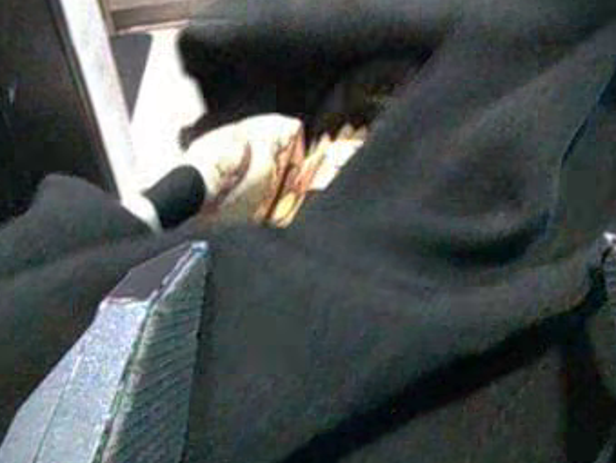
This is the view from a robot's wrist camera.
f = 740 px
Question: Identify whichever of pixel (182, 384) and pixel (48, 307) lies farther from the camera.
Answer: pixel (48, 307)

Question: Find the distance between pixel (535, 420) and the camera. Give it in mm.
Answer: 110

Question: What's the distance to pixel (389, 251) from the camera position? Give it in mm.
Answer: 123

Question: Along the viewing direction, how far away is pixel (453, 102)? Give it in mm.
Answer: 140

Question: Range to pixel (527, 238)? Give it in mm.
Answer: 121

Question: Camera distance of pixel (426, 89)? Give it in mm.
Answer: 145

